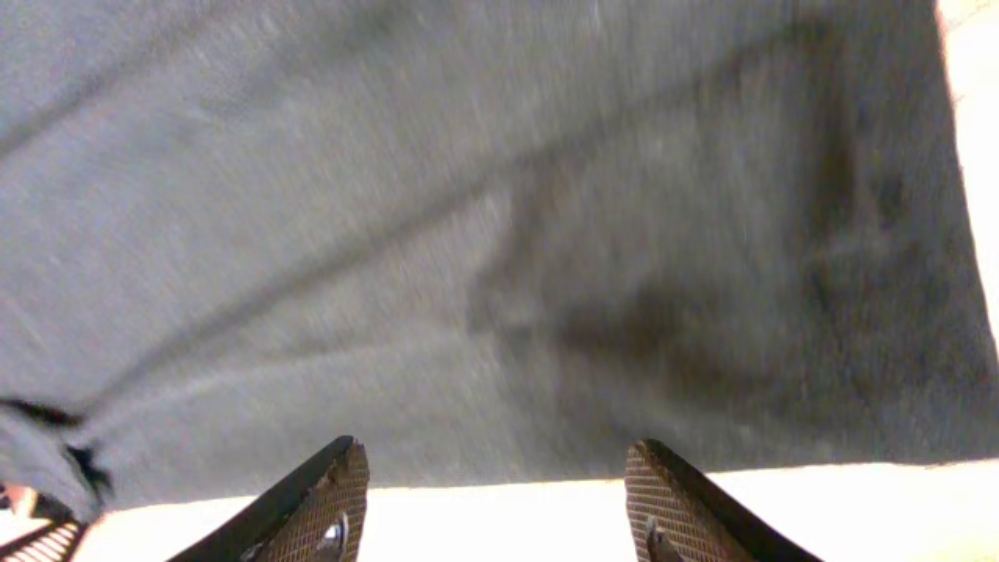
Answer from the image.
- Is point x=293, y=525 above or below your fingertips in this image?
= below
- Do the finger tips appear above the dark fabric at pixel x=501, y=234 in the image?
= no
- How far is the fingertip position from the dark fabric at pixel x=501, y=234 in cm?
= 5.6
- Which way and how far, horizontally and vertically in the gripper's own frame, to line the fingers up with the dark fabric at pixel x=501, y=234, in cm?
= right: 0.2, up: 2.9
